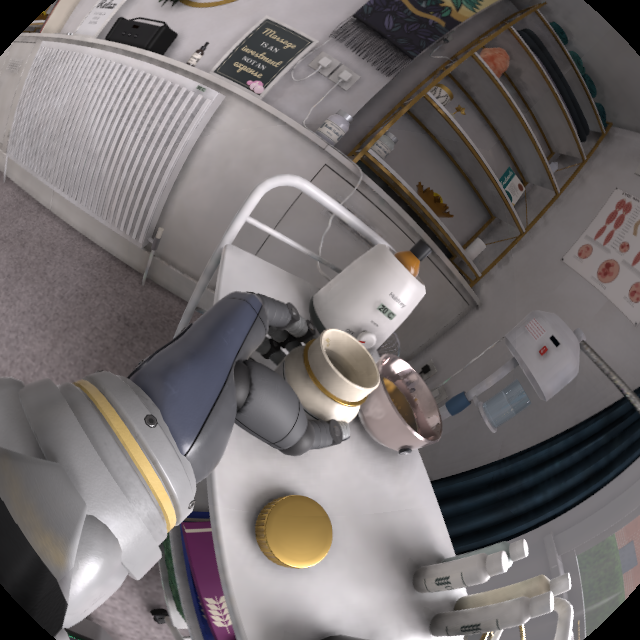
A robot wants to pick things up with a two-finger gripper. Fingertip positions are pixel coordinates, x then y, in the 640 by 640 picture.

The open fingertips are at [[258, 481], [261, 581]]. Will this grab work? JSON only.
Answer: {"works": false, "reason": "slips"}

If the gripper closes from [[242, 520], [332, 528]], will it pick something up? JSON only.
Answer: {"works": true}

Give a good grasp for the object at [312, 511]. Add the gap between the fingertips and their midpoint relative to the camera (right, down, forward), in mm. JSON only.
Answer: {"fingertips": [[287, 485], [297, 579]], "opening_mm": 81, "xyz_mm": [-21, 160, 140]}

